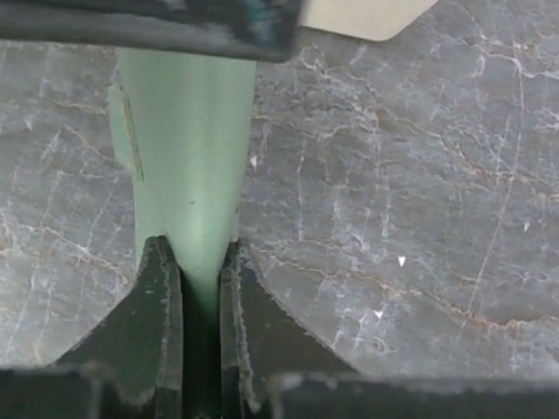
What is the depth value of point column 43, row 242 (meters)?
About 0.242 m.

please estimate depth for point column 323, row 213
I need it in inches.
About 10.5 in from the camera.

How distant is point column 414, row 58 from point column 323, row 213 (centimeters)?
I get 8.3 cm.

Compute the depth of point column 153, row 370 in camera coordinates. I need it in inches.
Close to 3.0 in.

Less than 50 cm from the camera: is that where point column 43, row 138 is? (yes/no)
yes

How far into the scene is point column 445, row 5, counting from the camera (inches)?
11.6 in or so.

